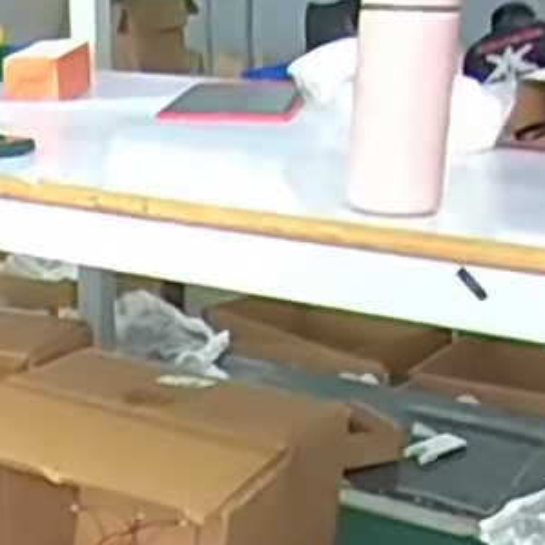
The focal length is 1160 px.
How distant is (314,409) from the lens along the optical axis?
1.006 m

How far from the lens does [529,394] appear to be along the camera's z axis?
2709mm

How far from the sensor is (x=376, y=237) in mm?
758

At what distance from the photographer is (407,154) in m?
0.789

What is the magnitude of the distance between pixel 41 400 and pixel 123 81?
2.528 feet

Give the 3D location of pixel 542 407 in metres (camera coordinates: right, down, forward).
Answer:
(0.626, 0.317, 2.767)

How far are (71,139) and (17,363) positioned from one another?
39.9 centimetres

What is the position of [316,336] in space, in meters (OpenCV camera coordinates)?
(0.110, 0.164, 2.981)

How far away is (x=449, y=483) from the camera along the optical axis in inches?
77.01

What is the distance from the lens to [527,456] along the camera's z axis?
2.000m

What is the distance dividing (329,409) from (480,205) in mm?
279

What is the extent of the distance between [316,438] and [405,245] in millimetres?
305

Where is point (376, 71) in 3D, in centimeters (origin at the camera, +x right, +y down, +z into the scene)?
(6.7, -13.1, 79.0)

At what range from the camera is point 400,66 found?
76.8 cm

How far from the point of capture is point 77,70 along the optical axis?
1.633 meters

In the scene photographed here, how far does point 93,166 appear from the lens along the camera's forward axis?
145.9 centimetres
